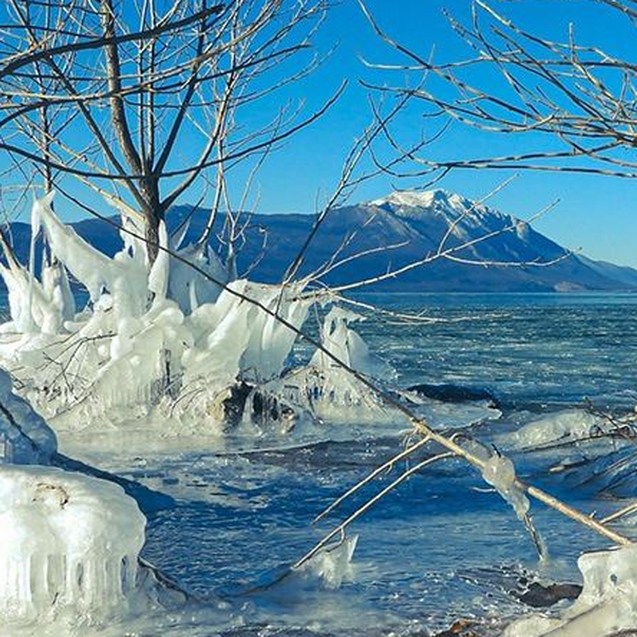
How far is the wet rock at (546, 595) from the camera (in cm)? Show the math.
Endpoints: (517, 594), (578, 595)
True size ≈ 20.5 cm
Apparent size = √((578 - 517)² + (595 - 594)²) = 61 px
Focal length ≈ 1160 px
Distance from the camera = focal length × true size / apparent size = 1160 × 20.5 / 61 = 389.8 cm
